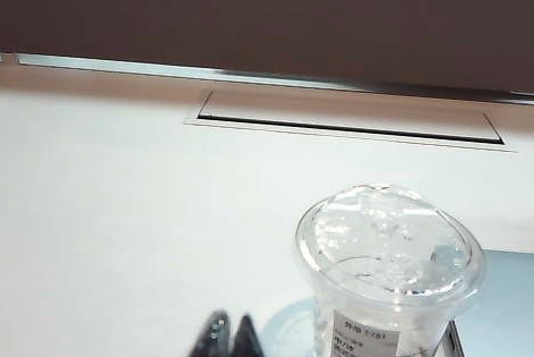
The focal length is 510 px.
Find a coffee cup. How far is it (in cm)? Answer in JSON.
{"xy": [387, 296], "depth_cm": 22.6}
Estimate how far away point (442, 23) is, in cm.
68.4
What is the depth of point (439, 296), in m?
0.230
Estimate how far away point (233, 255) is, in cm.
41.6
